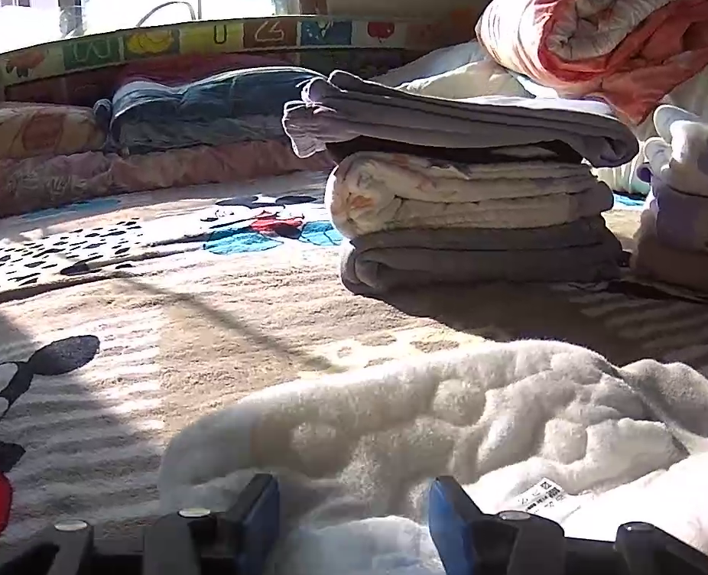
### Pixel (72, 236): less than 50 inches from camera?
Yes

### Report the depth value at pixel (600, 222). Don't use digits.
Eighteen inches

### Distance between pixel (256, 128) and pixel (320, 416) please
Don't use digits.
Forty-four inches

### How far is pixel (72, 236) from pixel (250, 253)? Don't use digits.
Fourteen inches

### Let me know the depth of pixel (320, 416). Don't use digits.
Seven inches

